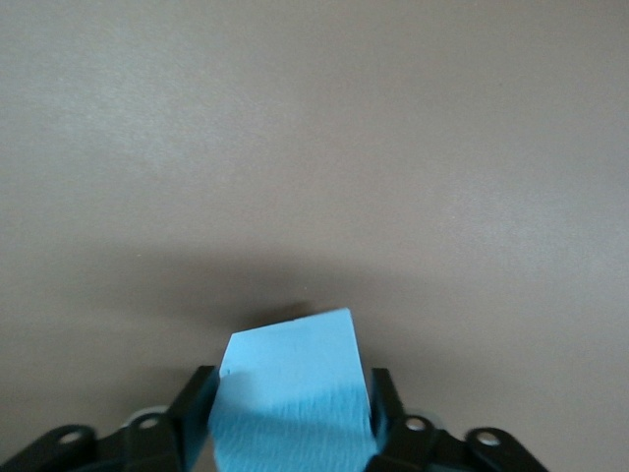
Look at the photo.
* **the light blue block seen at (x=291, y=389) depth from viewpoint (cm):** 14.0
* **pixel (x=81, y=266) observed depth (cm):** 17.1
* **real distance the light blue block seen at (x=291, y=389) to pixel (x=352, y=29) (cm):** 16.8
